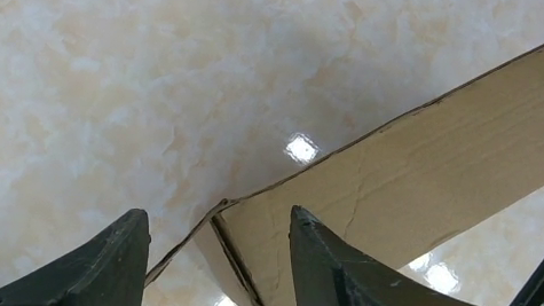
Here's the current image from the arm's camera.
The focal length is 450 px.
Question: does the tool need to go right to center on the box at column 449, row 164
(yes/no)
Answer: yes

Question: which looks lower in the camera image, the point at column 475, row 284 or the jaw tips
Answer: In the camera image, the point at column 475, row 284 appears lower than the jaw tips.

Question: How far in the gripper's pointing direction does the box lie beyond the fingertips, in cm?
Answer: Measured along the approach axis, the fingertips are short of the box by 5.6 cm.

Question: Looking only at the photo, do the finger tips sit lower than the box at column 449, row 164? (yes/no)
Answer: Yes.

